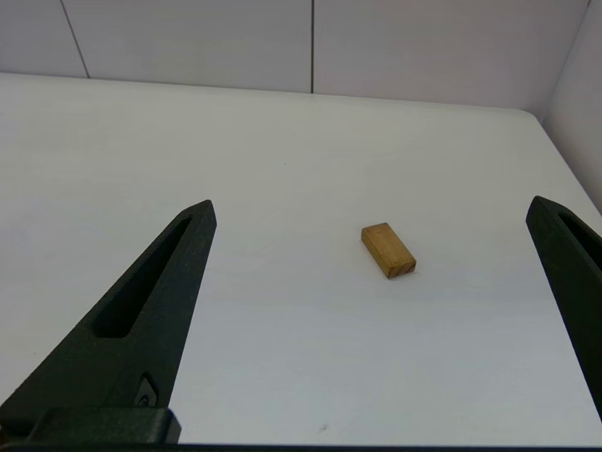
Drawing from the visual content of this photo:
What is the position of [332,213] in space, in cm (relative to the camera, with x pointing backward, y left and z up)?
(-43.1, -3.5, 1.3)

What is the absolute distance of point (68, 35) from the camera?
0.64 m

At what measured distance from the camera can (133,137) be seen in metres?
0.56

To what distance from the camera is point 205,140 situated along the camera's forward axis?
55.9 cm

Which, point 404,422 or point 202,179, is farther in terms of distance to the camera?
point 202,179

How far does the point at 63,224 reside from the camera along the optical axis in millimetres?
422

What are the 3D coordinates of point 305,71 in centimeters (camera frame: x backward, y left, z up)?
(-62.0, -0.8, 23.6)

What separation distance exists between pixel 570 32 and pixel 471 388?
52.9cm

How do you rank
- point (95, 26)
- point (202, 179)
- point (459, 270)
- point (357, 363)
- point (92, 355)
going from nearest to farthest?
point (92, 355), point (357, 363), point (459, 270), point (202, 179), point (95, 26)

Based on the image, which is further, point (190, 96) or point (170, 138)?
point (190, 96)

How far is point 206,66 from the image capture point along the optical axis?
63.7cm

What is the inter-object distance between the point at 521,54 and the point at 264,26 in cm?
37.3

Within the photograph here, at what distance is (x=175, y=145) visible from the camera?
0.55 m

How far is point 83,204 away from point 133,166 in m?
0.08

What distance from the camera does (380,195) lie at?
1.502 ft

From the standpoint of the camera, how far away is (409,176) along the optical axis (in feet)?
1.60

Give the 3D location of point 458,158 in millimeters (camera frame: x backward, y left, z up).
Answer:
(-521, -208, 89)

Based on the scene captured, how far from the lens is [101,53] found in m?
0.65

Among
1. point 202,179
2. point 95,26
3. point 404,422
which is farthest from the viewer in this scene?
point 95,26

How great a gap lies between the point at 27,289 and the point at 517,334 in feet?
1.32

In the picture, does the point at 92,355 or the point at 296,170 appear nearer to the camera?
the point at 92,355

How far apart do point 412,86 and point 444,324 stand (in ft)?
1.38
